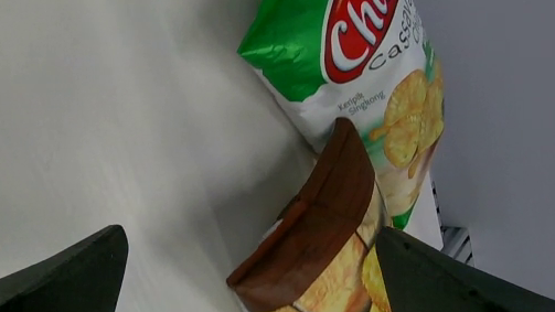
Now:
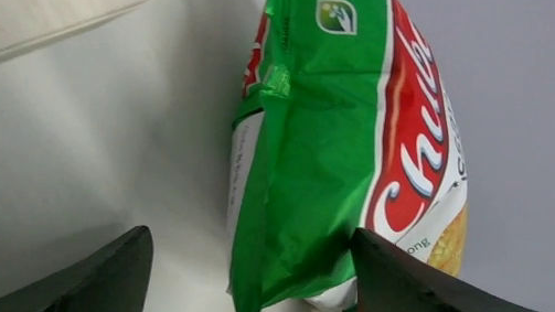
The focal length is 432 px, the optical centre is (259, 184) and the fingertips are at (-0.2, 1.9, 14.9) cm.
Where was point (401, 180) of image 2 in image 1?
[347, 22]
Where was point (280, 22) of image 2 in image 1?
out of view
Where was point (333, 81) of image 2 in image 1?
out of view
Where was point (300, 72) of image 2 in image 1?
out of view
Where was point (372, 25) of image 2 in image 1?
out of view
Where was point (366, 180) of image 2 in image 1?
[320, 11]
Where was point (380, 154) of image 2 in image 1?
[331, 1]
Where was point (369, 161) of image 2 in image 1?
[323, 2]
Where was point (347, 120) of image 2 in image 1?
out of view
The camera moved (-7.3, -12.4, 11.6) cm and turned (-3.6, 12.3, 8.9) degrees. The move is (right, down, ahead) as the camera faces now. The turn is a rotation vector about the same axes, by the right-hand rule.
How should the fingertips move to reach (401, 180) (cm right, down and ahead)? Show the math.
Match in image 1: (347, 22)
Lens distortion: small
With the camera's turn undone = (347, 22) rotated by (3.6, -12.3, -8.9) degrees = (226, -12)
Disparity in y = -12 − 180 = -192 px
Pixels from centre = -12 − 184 = -196 px
Depth = (focal length × move down − pixels from centre × move ahead) / disparity = (432 × (-12.4) − (-196) × 11.6) / (-192) = (-5356.8 − (-2273.6)) / (-192) = -3083.2 / (-192) = 16.1 cm
Right of the camera = (x − centre x) × depth / focal length = (401 − 259) × 16.1 / 432 = 5.3 cm
Down from the camera = (y − centre y) × depth / focal length = (180 − 184) × 16.1 / 432 = -0.1 cm
Offset = (right, down, depth) − fingertips = (5.3, -0.1, 16.1) − (-0.2, 1.9, 14.9) = (5.5, -2.0, 1.2) cm
Is that point where the fingertips would close? no
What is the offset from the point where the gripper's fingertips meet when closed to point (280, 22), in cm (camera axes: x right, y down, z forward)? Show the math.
Match in image 1: out of view, so can't triangulate
Depth ≈ 16.4 cm
Right of the camera = (x − centre x) × depth / focal length = (280 − 259) × 16.4 / 432 = 0.8 cm
Down from the camera = (y − centre y) × depth / focal length = (22 − 184) × 16.4 / 432 = -6.1 cm
Offset = (right, down, depth) − fingertips = (0.8, -6.1, 16.4) − (-0.2, 1.9, 14.9) = (1.0, -8.0, 1.5) cm
Is that point where the fingertips would close? no
